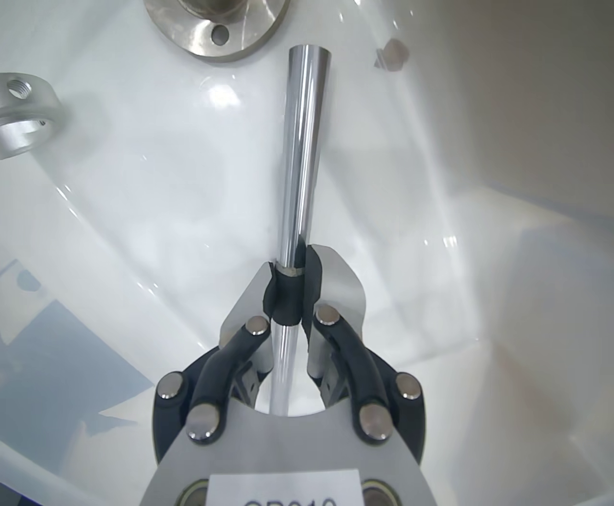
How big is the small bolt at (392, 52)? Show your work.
Physical size ≈ 1.2 cm
Edges: (387, 71), (397, 39)
Size in pixels = √((397 - 387)² + (71 - 39)²) = 34 px
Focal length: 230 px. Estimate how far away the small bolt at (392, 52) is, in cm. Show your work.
Distance = focal length · physical size / size in pixels = 230 · 1.2 / 34 = 8.1 cm
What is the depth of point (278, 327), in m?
0.124
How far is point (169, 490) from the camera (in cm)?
4.6
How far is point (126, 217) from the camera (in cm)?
11.6
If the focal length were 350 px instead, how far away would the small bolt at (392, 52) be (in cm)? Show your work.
Distance = focal length · physical size / size in pixels = 350 · 1.2 / 34 = 12.4 cm
